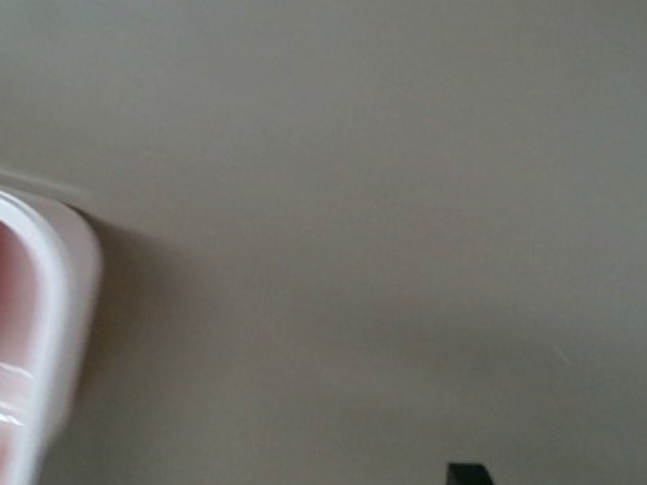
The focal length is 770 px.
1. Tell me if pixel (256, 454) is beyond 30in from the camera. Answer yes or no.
no
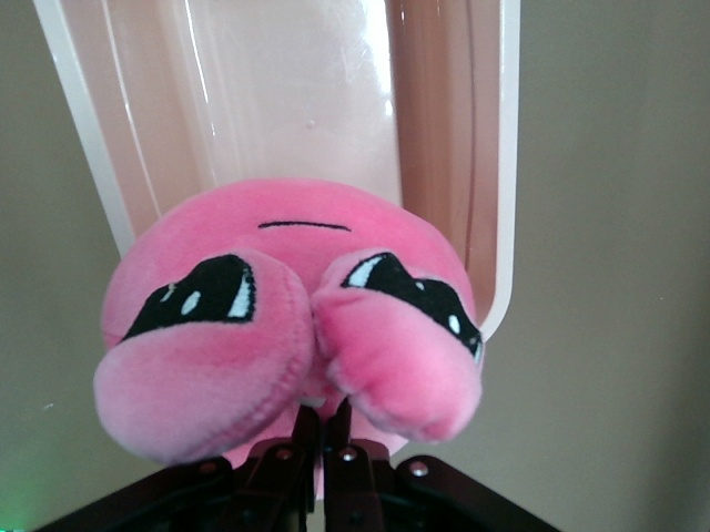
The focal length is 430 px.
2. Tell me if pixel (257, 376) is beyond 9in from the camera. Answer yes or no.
no
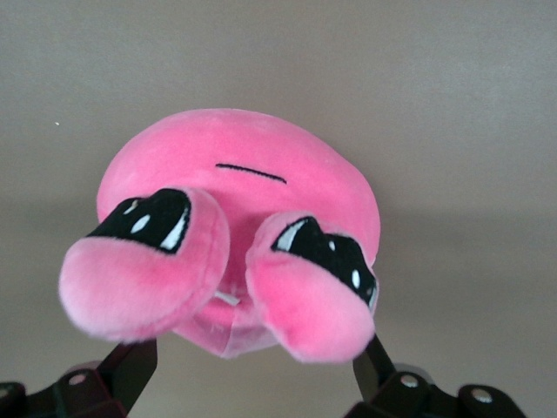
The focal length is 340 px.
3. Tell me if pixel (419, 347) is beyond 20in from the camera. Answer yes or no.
no
